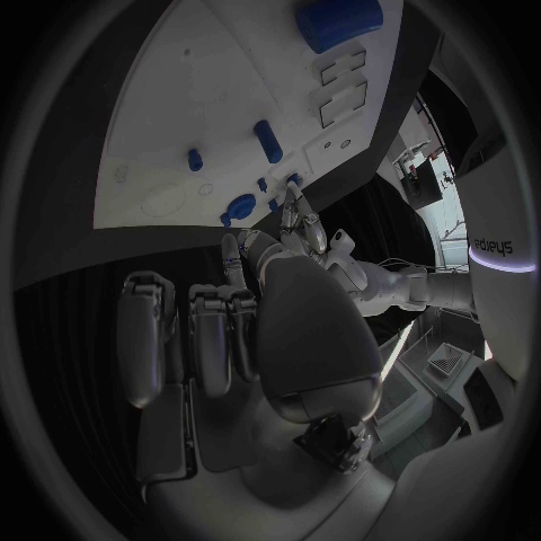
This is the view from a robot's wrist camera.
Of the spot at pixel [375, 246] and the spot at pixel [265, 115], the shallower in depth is the spot at pixel [265, 115].
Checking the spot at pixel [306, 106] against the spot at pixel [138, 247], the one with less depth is the spot at pixel [306, 106].
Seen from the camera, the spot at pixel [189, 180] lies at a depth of 16.6 cm.
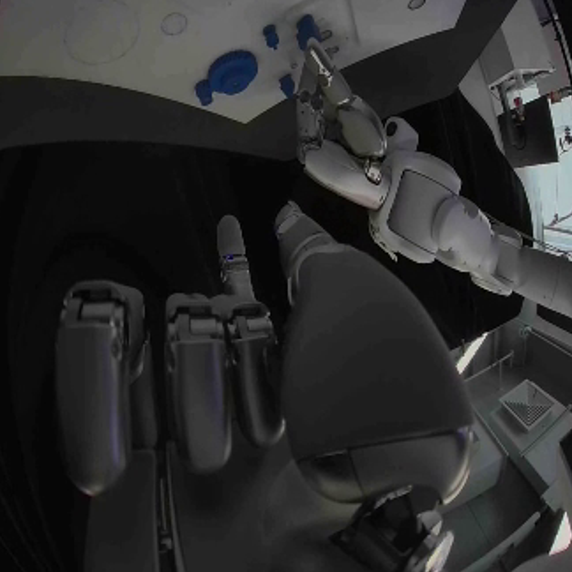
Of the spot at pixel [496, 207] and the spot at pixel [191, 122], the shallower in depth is the spot at pixel [191, 122].
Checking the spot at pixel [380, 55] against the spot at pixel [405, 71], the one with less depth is the spot at pixel [380, 55].
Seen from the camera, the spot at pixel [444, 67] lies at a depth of 35.2 cm.
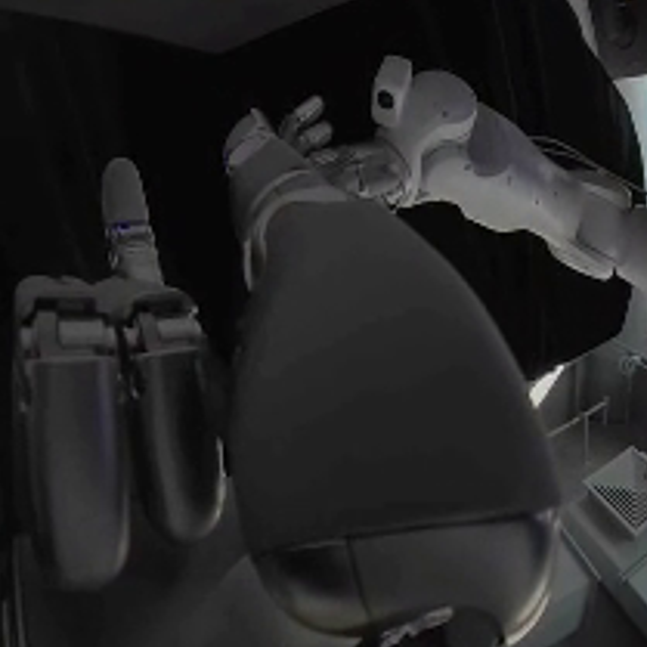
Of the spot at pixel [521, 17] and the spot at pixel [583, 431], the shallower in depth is the spot at pixel [521, 17].
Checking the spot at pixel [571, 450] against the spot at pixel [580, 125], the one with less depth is the spot at pixel [580, 125].
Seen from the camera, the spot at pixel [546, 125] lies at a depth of 141.8 cm.
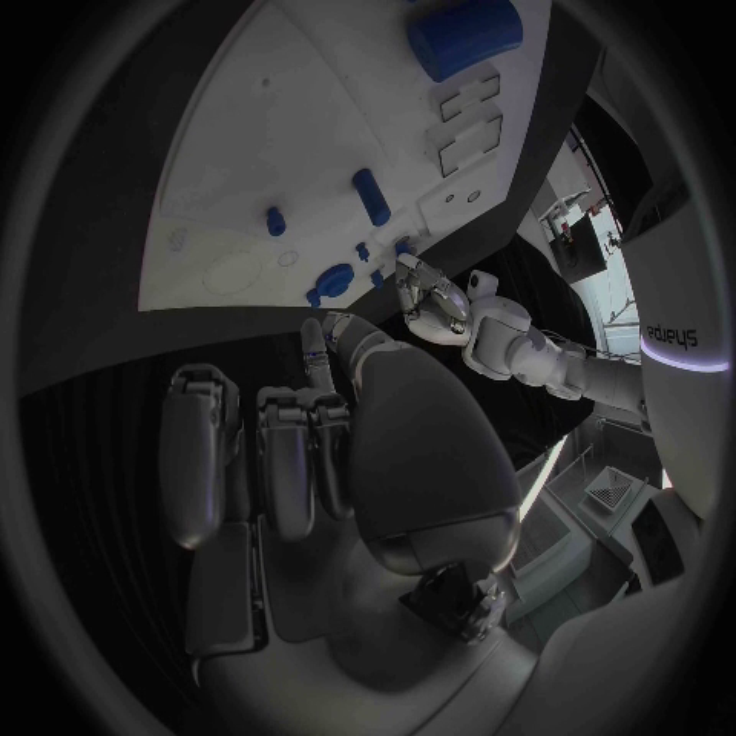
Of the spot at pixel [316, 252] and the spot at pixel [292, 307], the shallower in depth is the spot at pixel [316, 252].
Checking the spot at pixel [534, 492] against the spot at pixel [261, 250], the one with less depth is the spot at pixel [261, 250].
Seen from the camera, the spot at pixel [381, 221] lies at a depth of 13.7 cm.
